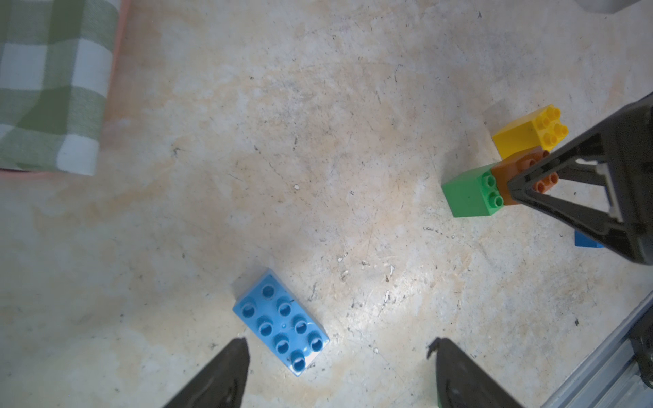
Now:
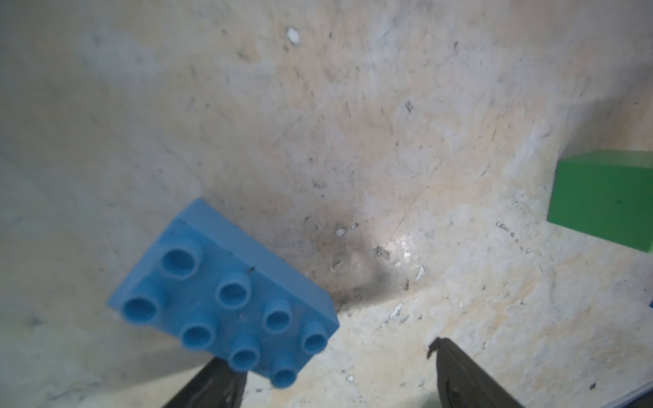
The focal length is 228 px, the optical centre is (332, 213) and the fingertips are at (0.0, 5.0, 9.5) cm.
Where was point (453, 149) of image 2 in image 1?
[381, 202]
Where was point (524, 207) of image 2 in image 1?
[435, 214]
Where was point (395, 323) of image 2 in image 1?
[390, 304]
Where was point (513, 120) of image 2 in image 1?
[405, 178]
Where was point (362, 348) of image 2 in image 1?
[376, 326]
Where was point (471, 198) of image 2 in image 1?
[401, 220]
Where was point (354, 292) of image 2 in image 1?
[358, 290]
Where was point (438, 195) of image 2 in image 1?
[383, 225]
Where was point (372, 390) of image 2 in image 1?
[394, 357]
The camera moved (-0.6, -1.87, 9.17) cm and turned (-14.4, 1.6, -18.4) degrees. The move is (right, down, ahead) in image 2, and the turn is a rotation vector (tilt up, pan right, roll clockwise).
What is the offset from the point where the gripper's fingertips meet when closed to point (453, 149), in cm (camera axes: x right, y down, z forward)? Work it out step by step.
Same point in image 1: (381, 202)
Lens distortion: small
Corrected for the turn = (381, 202) rotated by (14.4, -1.6, 18.4) degrees = (386, 160)
Parallax in x = 386 - 453 = -67 px
Pixels from centre = 386 - 332 = 54 px
Depth = (focal length * move right - pixels from centre * move ahead) / parallax = (228 * (-0.6) - 54 * 9.17) / (-67) = (-136.8 - 495.18) / (-67) = -631.98 / (-67) = 9.4 cm
Right of the camera = (x - centre x) * depth / focal length = (453 - 332) * 9.4 / 228 = 5.0 cm
Down from the camera = (y - centre y) * depth / focal length = (149 - 213) * 9.4 / 228 = -2.6 cm
From the fingertips = (right, down, depth) - fingertips = (5.0, -2.6, 9.4) - (0.0, 5.0, 9.5) = (5.0, -7.6, -0.1) cm
Between the fingers? no
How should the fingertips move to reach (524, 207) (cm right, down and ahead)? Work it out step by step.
Same point in image 1: (435, 214)
Lens distortion: small
Corrected for the turn = (435, 214) rotated by (14.4, -1.6, 18.4) degrees = (432, 189)
Parallax in x = 432 - 524 = -92 px
Pixels from centre = 432 - 332 = 100 px
Depth = (focal length * move right - pixels from centre * move ahead) / parallax = (228 * (-0.6) - 100 * 9.17) / (-92) = (-136.8 - 917) / (-92) = -1053.8 / (-92) = 11.5 cm
Right of the camera = (x - centre x) * depth / focal length = (524 - 332) * 11.5 / 228 = 9.7 cm
Down from the camera = (y - centre y) * depth / focal length = (207 - 213) * 11.5 / 228 = -0.3 cm
From the fingertips = (right, down, depth) - fingertips = (9.7, -0.3, 11.5) - (0.0, 5.0, 9.5) = (9.7, -5.3, 2.0) cm
Between the fingers? no
